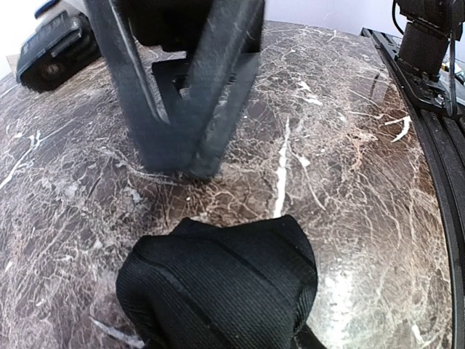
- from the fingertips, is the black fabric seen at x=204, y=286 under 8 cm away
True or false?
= True.
